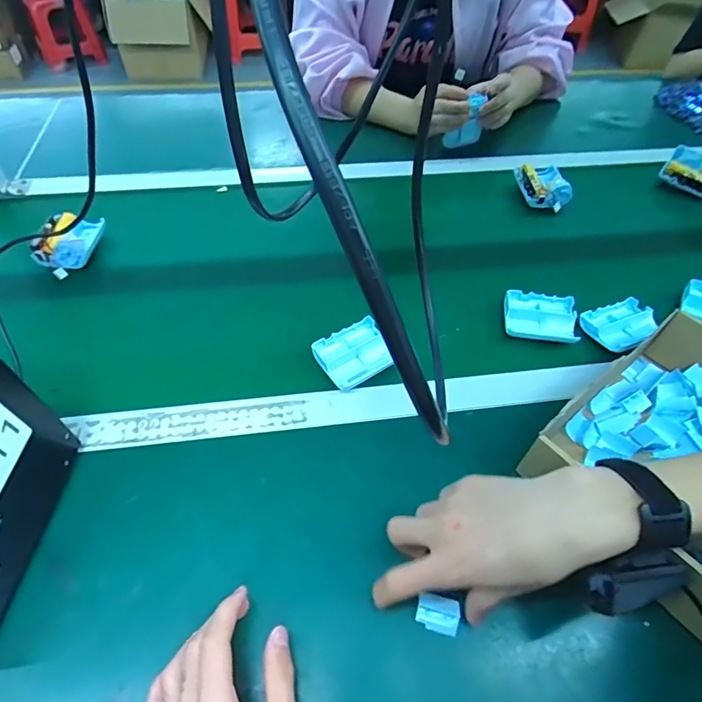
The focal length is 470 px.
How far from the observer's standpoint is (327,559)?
0.43 metres

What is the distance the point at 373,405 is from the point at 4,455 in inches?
12.23

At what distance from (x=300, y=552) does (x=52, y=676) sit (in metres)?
0.20

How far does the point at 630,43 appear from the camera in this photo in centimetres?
219.2

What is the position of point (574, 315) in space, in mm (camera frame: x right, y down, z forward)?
(262, -42, 549)

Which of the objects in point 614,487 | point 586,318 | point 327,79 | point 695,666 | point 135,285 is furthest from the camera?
point 327,79

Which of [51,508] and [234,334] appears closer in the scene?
[51,508]

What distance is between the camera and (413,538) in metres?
0.35

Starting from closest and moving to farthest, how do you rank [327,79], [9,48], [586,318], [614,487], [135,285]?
[614,487] → [586,318] → [135,285] → [327,79] → [9,48]

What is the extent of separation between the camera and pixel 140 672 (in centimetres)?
34.6

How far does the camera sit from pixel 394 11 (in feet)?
2.69

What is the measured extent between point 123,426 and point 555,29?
96.8 cm

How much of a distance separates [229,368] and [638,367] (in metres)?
0.51

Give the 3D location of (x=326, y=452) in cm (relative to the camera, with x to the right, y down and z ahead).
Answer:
(-2.5, 10.1, 46.5)

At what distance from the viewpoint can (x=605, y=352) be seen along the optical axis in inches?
21.25

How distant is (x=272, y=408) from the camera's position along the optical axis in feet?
1.58

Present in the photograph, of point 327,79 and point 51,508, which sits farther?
point 327,79

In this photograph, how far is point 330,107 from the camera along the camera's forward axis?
2.762ft

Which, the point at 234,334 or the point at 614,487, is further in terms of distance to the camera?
the point at 234,334

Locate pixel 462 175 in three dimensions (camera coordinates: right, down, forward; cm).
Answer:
(20.1, -31.7, 84.4)

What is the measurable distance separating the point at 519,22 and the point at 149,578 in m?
1.02

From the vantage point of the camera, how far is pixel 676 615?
0.37 m

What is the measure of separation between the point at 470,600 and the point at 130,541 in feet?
0.93
